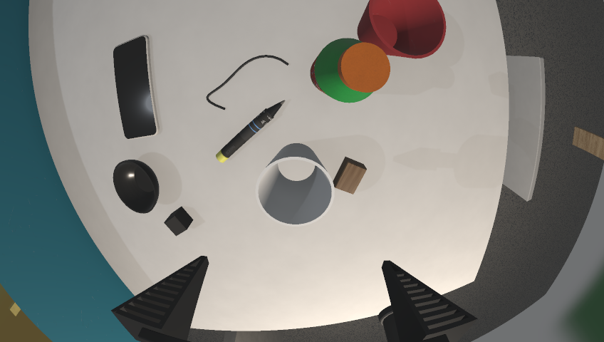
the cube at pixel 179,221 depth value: 0.322 m
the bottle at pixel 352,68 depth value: 0.119 m
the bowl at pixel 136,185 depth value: 0.326 m
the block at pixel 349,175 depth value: 0.301 m
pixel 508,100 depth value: 0.271 m
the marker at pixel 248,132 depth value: 0.284 m
